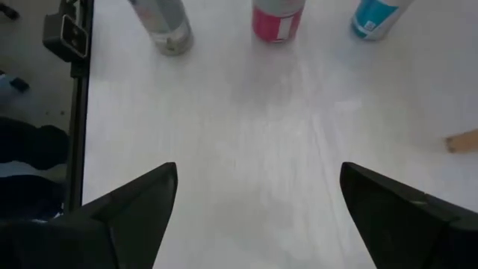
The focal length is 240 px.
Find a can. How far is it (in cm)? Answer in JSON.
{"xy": [276, 13], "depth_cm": 28.4}
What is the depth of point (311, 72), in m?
0.327
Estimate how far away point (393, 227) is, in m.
0.076
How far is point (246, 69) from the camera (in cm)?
33.2
